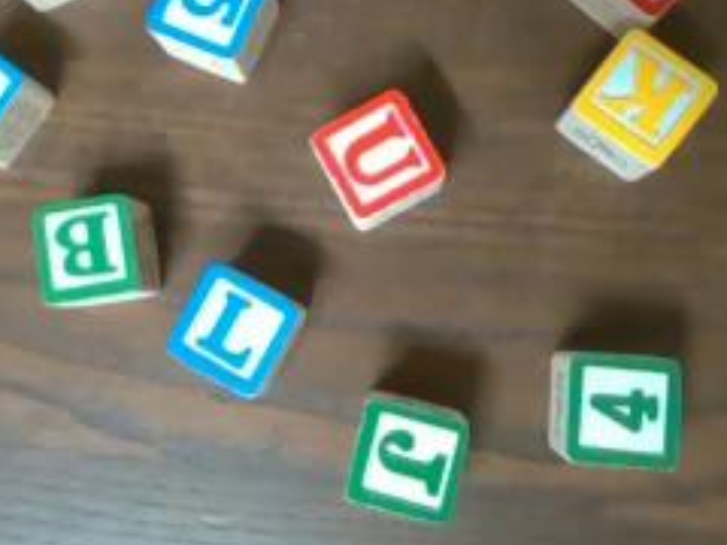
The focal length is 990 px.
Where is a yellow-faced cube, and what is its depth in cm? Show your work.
Pixel: (643, 101)
Edges: (595, 73), (680, 141)
Span in pixels = sqrt((680 - 595)^2 + (141 - 73)^2) = 109 px
Physical span: about 3.0 cm
Distance = focal length * physical span / span in pixels = 990 * 3.0 / 109 = 27.2 cm
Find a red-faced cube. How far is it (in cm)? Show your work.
Pixel: (374, 149)
Edges: (352, 110), (406, 208)
Span in pixels = sqrt((406 - 352)^2 + (208 - 110)^2) = 112 px
Physical span: about 3.3 cm
Distance = focal length * physical span / span in pixels = 990 * 3.3 / 112 = 29.2 cm
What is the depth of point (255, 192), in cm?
32.2
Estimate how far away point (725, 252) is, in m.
0.301
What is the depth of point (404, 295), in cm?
31.3
